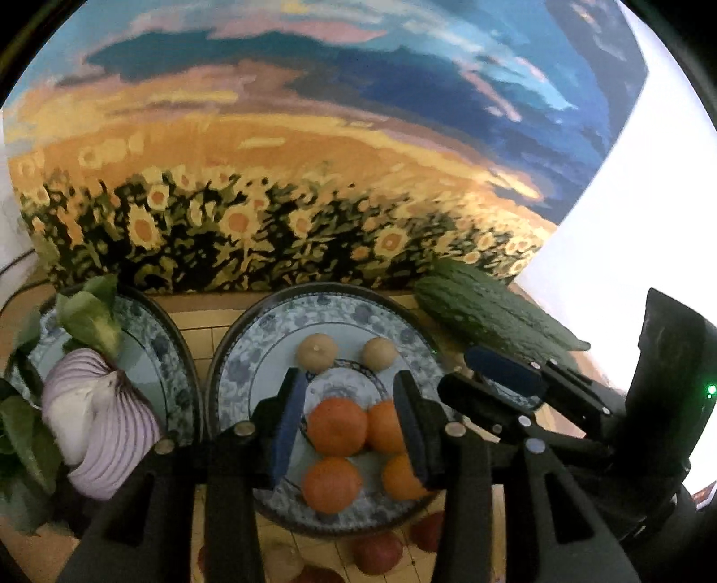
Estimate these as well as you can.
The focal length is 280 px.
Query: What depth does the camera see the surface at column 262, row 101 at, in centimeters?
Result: 9.7 cm
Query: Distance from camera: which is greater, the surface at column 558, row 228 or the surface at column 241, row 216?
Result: the surface at column 558, row 228
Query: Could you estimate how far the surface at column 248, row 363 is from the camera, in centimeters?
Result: 16.2 cm
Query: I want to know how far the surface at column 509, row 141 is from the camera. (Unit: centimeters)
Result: 14.3 cm
